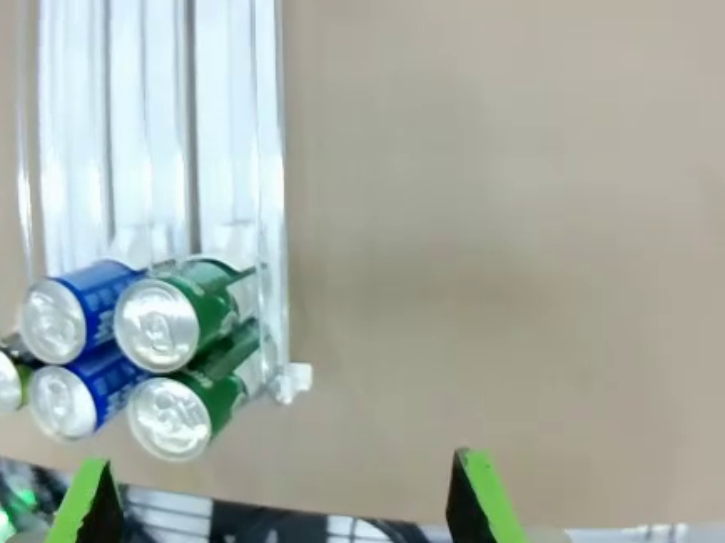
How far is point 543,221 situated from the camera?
408 millimetres

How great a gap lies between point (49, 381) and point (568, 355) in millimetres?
350

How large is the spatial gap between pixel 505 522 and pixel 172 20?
424 mm

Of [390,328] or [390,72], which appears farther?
[390,328]

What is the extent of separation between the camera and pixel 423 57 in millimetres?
400

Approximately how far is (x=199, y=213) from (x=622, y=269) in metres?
0.308

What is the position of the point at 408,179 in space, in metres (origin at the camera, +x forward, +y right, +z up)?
(0.417, 0.032, 0.063)

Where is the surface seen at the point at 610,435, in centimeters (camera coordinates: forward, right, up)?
(42.7, 19.0, -12.2)

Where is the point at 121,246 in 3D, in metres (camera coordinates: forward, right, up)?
(0.454, -0.189, 0.020)

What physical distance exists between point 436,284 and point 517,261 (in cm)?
5.9

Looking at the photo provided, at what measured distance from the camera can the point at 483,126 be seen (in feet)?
1.319

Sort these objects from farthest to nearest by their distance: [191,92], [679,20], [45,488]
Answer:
[45,488] → [191,92] → [679,20]

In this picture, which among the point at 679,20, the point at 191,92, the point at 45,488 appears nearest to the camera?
the point at 679,20

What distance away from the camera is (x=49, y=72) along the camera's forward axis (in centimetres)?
44.0

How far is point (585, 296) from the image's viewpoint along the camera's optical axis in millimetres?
411

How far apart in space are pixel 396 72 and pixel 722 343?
0.310 m

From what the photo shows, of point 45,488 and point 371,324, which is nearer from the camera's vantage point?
point 371,324

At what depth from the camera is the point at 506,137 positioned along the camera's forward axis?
0.401 metres

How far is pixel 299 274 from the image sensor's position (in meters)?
0.442

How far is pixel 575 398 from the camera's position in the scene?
0.426 m

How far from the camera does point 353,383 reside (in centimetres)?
45.1

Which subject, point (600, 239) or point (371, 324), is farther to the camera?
point (371, 324)

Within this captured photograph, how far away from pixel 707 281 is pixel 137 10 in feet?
1.547
